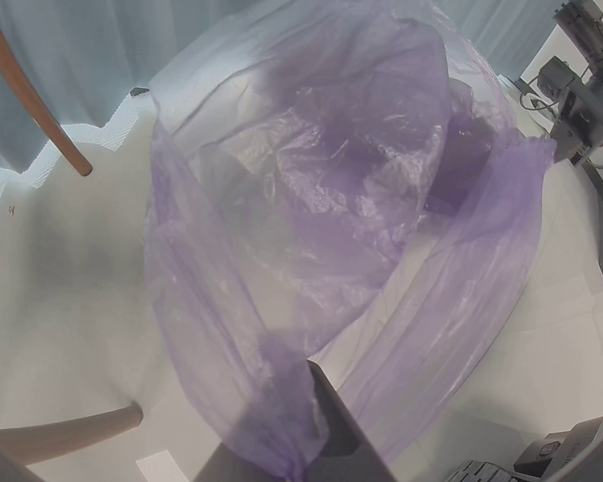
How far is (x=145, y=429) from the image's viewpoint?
203 millimetres

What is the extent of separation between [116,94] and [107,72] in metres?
0.05

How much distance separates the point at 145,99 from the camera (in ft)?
1.41

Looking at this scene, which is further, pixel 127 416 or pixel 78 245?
pixel 78 245

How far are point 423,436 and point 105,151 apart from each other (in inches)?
28.71

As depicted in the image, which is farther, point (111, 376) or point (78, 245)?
point (78, 245)

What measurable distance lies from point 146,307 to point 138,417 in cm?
14.5

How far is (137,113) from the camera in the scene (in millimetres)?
407

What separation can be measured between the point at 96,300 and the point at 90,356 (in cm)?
8.1

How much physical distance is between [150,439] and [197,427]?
0.07m

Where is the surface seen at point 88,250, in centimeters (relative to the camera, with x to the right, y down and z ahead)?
(-33.1, 1.4, 28.1)

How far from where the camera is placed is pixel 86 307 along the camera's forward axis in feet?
0.82

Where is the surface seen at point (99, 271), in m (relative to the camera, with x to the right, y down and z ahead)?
(-0.299, 0.044, 0.274)

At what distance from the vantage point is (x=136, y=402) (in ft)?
0.71

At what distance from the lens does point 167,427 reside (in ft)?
0.69

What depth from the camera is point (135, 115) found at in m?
0.40

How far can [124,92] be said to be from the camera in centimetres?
36.5

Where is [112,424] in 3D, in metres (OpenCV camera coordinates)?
(-0.193, 0.190, 0.155)

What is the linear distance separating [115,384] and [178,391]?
0.307 ft

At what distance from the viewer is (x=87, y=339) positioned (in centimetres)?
23.3
